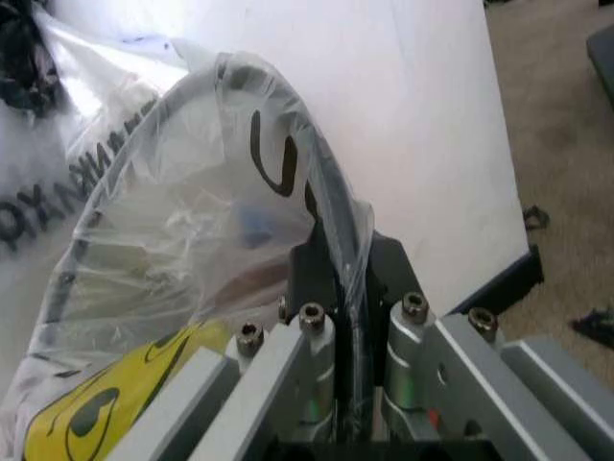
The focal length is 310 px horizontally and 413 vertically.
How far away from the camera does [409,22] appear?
39.5cm

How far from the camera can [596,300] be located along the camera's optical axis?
448mm

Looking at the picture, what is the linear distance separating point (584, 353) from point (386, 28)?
0.411m

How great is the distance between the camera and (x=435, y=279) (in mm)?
479

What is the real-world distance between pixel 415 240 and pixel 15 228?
48.1 centimetres

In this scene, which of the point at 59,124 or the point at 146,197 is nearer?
the point at 146,197

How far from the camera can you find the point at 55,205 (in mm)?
341

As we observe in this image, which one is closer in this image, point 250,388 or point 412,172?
point 250,388

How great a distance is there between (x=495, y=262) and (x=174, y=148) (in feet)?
1.639

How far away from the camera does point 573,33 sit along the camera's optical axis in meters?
1.204

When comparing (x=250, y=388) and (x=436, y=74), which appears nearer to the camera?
(x=250, y=388)

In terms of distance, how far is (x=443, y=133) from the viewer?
0.434m

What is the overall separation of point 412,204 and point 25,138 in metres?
0.464

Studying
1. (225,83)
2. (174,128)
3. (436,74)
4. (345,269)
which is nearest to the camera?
(345,269)

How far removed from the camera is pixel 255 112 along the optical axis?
5.29 inches

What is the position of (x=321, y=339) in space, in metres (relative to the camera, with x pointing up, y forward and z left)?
(-0.021, 0.084, -0.005)

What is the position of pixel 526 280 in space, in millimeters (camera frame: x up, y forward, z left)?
(-56, 501, -360)

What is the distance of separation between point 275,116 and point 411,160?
0.349 metres

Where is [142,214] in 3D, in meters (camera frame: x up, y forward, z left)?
(0.009, 0.196, 0.102)

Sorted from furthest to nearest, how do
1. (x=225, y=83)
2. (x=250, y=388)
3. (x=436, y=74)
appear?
1. (x=436, y=74)
2. (x=225, y=83)
3. (x=250, y=388)

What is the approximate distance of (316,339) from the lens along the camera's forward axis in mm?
84

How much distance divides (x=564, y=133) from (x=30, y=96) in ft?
3.398

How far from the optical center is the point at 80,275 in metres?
0.195
